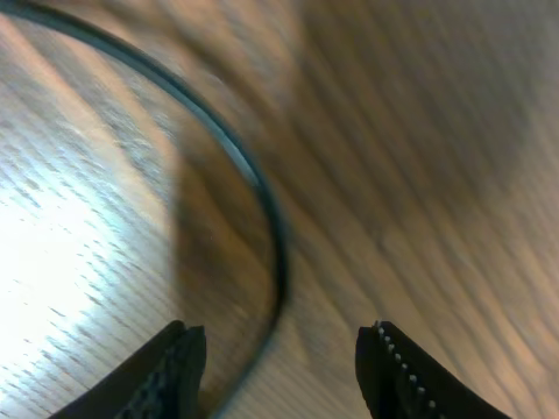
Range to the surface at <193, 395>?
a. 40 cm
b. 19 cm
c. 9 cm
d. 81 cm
c. 9 cm
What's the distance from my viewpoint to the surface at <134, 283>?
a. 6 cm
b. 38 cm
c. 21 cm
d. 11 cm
d. 11 cm
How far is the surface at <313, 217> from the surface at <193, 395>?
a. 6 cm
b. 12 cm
a. 6 cm
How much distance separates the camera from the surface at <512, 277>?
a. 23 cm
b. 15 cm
b. 15 cm
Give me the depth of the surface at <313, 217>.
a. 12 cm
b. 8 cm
a. 12 cm
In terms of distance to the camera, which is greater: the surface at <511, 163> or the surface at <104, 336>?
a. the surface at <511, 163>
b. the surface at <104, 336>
a. the surface at <511, 163>
